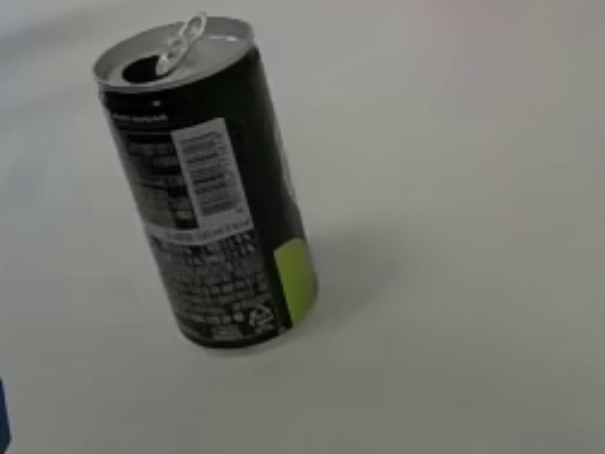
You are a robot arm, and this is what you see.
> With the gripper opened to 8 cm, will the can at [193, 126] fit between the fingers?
yes
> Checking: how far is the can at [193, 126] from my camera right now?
Somewhere near 28.3 cm.
